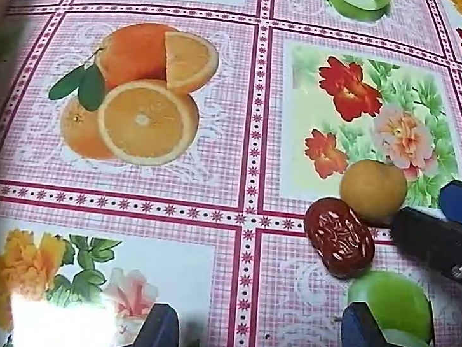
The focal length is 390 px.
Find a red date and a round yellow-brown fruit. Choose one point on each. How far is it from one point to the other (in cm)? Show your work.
Red date: at (339, 236), depth: about 15.0 cm
Round yellow-brown fruit: at (372, 190), depth: about 15.5 cm
Offset in the image plane: about 2.4 cm
Depth offset = 15.5 - 15.0 = 0.5 cm
Total distance = sqrt(offset in the image plane^2 + depth offset^2) = sqrt(2.4^2 + 0.5^2) = 2.5 cm
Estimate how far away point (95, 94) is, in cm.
17.0
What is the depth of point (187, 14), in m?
0.200
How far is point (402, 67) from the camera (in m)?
0.208
